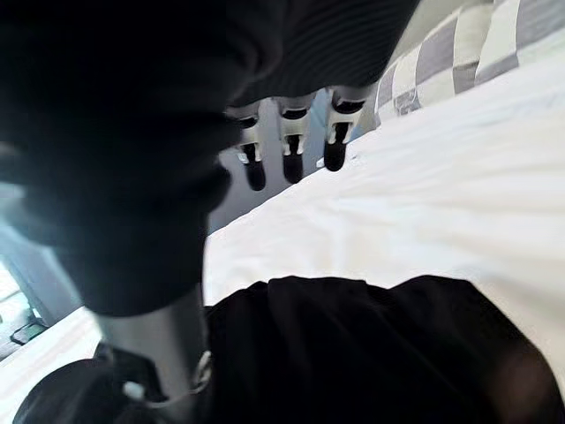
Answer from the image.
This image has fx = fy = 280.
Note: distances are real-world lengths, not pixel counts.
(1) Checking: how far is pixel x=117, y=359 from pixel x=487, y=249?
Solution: Around 24.7 cm
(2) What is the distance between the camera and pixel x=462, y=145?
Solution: Around 50.9 cm
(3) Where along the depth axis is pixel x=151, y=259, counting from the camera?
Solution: Around 5.9 cm
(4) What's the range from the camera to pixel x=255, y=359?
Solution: Around 12.0 cm
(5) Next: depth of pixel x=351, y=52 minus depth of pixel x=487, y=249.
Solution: Around -12.7 cm
